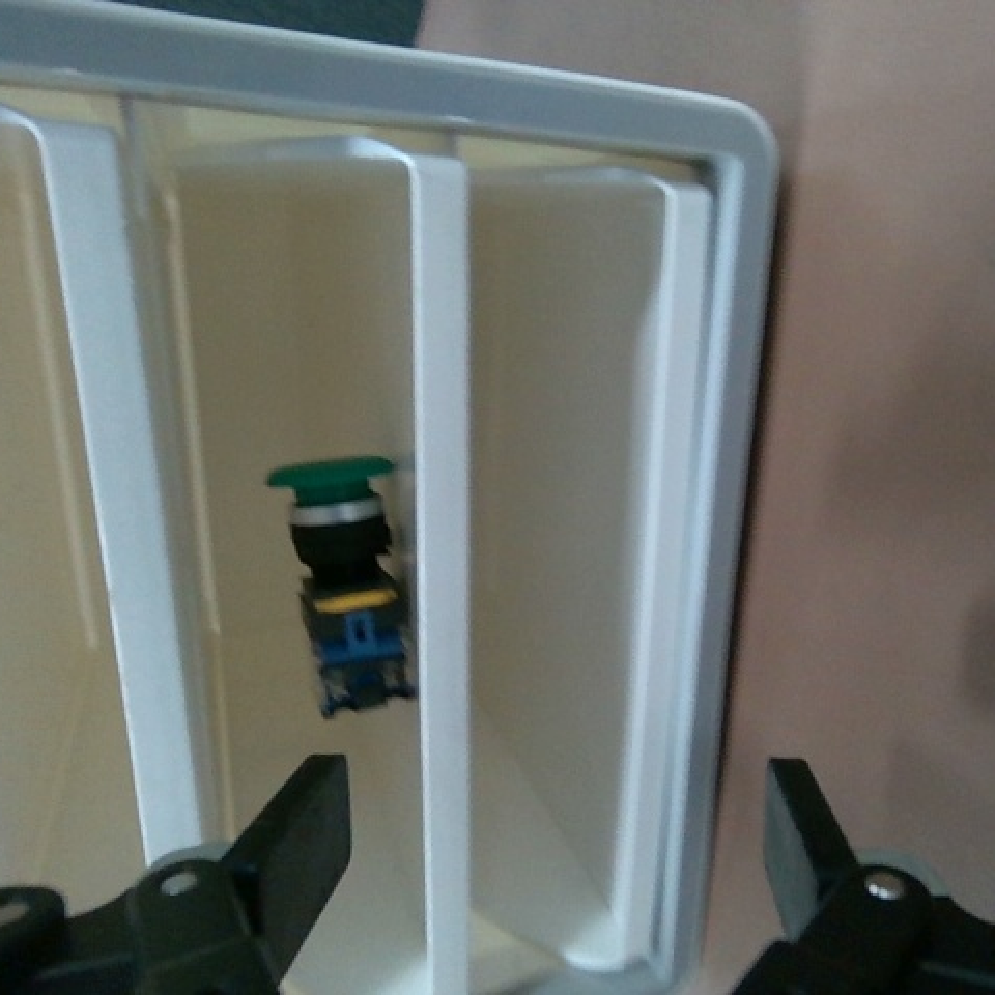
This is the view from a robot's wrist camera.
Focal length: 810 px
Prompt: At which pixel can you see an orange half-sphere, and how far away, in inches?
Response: no orange half-sphere visible

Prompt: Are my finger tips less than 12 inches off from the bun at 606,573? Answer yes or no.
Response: bun not found

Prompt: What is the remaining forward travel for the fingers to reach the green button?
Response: 3.7 inches

